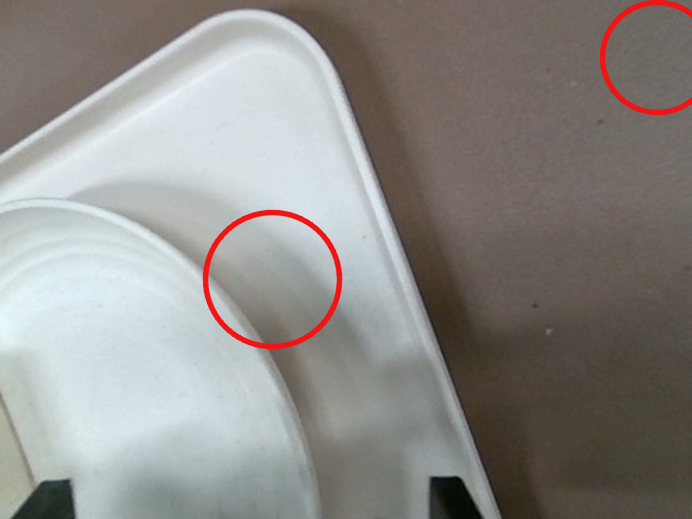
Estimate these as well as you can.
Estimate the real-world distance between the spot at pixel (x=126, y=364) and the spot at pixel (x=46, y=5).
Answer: 137 millimeters
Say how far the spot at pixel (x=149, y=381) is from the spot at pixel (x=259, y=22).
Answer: 124 millimeters
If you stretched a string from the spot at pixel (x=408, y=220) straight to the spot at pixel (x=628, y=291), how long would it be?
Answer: 60 millimeters
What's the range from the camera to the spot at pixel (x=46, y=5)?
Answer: 235 millimeters
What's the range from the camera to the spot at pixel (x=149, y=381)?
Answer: 223 millimeters
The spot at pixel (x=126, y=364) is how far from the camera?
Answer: 226 millimeters
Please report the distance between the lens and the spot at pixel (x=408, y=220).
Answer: 190 millimeters
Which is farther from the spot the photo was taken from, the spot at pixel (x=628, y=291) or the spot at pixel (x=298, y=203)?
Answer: the spot at pixel (x=298, y=203)
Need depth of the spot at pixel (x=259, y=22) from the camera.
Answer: 192 millimeters
